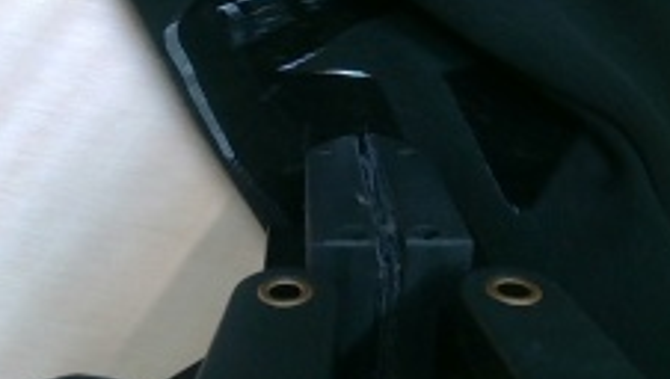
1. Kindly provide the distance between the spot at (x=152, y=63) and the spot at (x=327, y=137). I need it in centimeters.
Somewhere around 3.7 cm.
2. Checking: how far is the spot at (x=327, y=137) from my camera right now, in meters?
That's 0.105 m.
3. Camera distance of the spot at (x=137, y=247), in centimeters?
Depth: 11.0 cm.
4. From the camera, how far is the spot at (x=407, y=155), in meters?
Looks like 0.102 m.
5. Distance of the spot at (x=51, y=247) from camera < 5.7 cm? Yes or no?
no
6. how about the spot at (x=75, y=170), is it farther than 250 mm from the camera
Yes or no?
no
